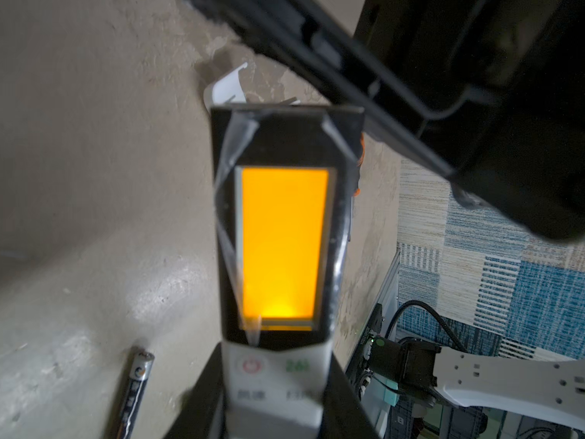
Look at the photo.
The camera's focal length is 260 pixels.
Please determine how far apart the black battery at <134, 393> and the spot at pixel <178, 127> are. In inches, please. About 5.1 in.
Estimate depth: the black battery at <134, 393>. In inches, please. About 5.0 in.
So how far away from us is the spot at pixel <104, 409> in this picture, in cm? About 12.2 cm.
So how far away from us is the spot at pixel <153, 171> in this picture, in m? About 0.125 m.
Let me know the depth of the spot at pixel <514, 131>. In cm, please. About 6.0 cm.
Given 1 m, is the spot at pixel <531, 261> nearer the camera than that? Yes.
